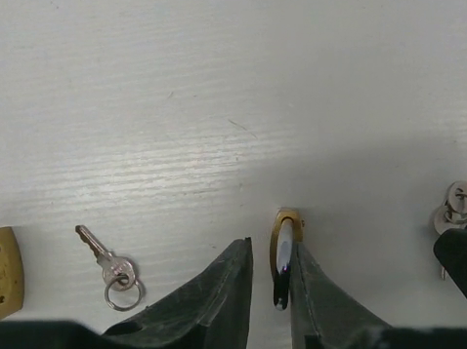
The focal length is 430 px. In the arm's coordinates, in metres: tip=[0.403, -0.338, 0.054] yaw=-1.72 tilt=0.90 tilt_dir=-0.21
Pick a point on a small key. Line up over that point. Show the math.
Small key: pixel (116, 266)
Where the gripper would land: (268, 238)
Offset right in the image ≈ -0.066 m
Offset up in the image ≈ -0.012 m
Image right, in the arm's axes = (cos(yaw), sin(yaw)) = (cos(-1.72), sin(-1.72)) = (-0.149, -0.989)
Image up, in the arm's axes = (-sin(yaw), cos(yaw)) = (0.989, -0.149)
Move = offset right × image right + offset up × image up = -0.066 × (-0.149, -0.989) + (-0.012) × (0.989, -0.149) = (-0.002, 0.067) m
Target = tip + move = (0.403, -0.338) + (-0.002, 0.067) = (0.401, -0.271) m
Length of the move = √((-0.002)² + 0.067²) = 0.067 m
Lined up before moving (within 0.02 m)? 0.067 ≥ 0.02, so no
